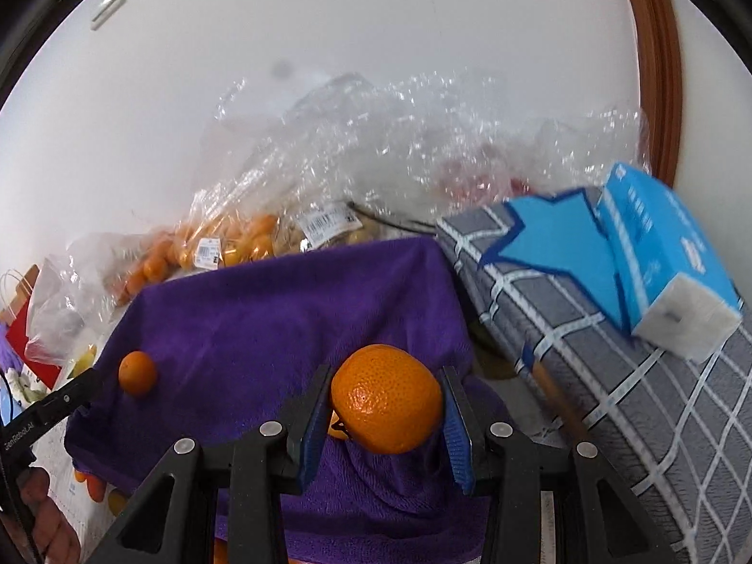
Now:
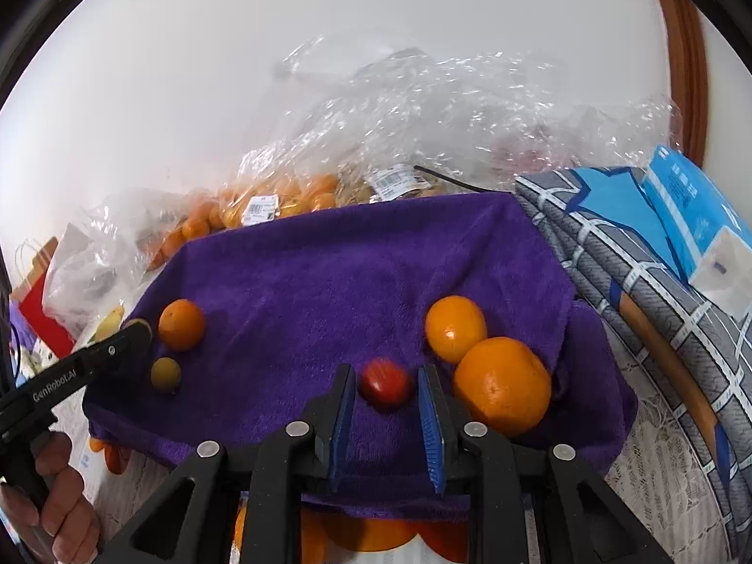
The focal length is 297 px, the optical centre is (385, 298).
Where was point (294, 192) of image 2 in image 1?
[235, 235]
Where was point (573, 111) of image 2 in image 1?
[526, 126]
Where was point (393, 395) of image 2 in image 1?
hidden
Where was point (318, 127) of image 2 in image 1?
[259, 165]
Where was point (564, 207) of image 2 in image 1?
[479, 258]
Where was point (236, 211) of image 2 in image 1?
[188, 251]
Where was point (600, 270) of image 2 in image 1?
[514, 330]
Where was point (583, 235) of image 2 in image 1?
[496, 293]
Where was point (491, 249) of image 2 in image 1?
[405, 302]
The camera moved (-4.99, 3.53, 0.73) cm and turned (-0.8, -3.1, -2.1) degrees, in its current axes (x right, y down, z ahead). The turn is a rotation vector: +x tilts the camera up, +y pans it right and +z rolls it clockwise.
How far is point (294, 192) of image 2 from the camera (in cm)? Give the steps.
In image 1: (235, 235)
Lens distortion: too large to triangulate
Estimated depth ≈ 30.0 cm
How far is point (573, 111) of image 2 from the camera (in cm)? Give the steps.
In image 1: (526, 126)
Lens distortion: too large to triangulate
Estimated depth ≈ 27.7 cm
